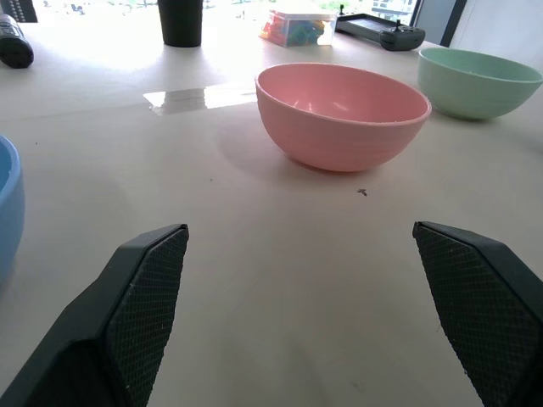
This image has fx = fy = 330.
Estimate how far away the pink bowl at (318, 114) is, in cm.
22.4
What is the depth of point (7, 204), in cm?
12.3
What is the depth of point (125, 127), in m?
0.28
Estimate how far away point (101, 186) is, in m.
0.21
